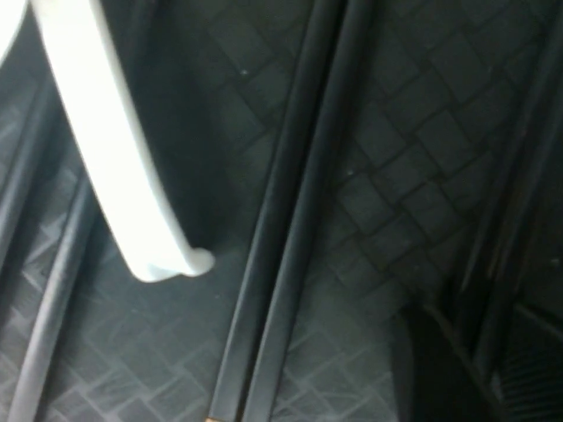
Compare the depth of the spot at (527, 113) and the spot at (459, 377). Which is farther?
I think the spot at (527, 113).

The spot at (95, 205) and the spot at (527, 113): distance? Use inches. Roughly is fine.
4 inches or so.

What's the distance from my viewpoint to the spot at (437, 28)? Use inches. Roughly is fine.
4 inches from the camera.

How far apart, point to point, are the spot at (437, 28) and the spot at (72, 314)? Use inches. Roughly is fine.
Approximately 4 inches.

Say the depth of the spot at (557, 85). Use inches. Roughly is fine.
The spot at (557, 85) sits about 4 inches away.

